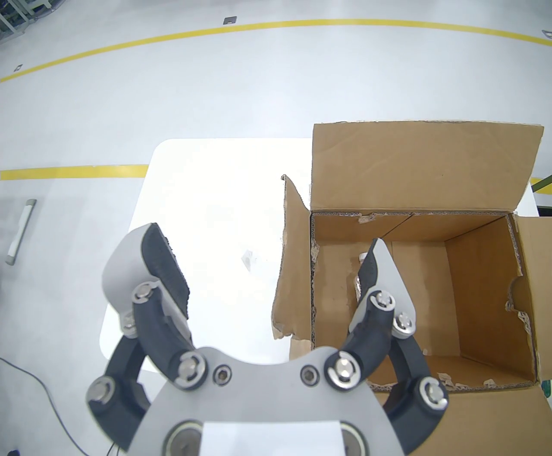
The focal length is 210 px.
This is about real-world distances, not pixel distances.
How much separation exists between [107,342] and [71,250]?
1159 millimetres

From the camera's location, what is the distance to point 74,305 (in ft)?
3.638

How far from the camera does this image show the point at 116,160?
1.387 m

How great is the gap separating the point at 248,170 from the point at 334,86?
4.190ft

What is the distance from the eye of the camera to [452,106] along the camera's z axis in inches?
48.12

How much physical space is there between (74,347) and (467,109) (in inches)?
107.51

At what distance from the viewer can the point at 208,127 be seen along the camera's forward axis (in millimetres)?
1384

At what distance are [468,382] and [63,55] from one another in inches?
143.94

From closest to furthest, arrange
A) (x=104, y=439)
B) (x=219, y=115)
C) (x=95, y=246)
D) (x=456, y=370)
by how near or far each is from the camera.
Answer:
(x=456, y=370), (x=104, y=439), (x=95, y=246), (x=219, y=115)

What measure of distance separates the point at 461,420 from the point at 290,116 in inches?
58.62

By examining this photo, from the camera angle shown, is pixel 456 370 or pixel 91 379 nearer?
pixel 456 370

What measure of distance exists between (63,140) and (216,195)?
1910 millimetres

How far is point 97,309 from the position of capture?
3.575 ft

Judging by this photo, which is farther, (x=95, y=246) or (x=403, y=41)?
(x=403, y=41)

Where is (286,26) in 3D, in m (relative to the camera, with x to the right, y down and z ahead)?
(0.145, -1.703, 1.625)

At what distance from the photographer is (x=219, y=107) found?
142.6cm

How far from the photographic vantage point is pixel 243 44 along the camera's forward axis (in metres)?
1.611

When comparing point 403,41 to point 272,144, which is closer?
point 272,144

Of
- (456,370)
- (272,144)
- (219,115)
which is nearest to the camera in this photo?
(456,370)

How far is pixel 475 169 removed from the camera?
260 millimetres

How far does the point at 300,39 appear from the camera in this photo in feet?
5.104

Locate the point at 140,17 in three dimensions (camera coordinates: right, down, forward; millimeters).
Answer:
(-1365, -2250, 1954)

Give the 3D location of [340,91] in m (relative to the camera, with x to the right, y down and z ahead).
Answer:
(0.480, -0.934, 1.352)
